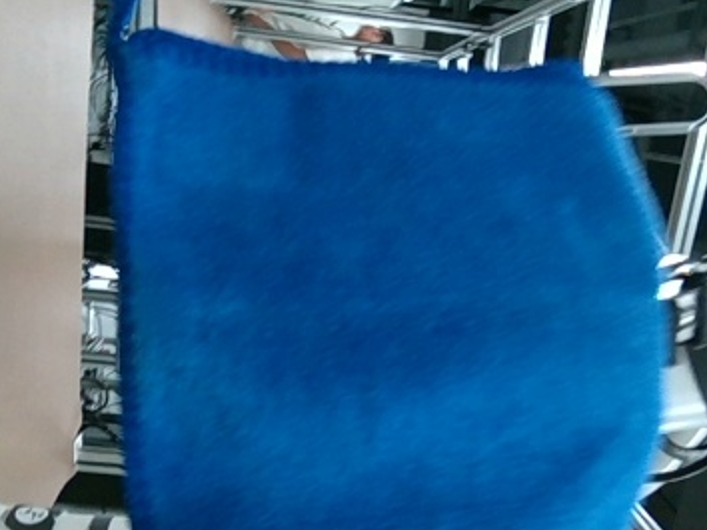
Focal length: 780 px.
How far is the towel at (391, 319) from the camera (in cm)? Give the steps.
True size ≈ 13.7 cm
Edge pixels: (120, 331), (663, 309)
Apparent size = √((663 - 120)² + (331 - 309)²) = 543 px
Distance from the camera = focal length · true size / apparent size = 780 · 13.7 / 543 = 19.7 cm
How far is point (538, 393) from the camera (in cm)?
18.9
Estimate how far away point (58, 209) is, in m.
1.283
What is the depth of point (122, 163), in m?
0.176
